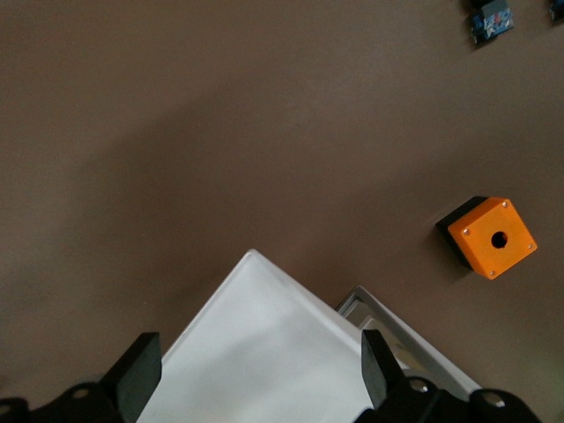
From the hand camera's perspective, the white tray at [265, 353] is offset from the gripper centerline by 5.6cm down.
The forward offset of the white tray at [265, 353] from the gripper's fingertips along the tool axis is 8.5cm.
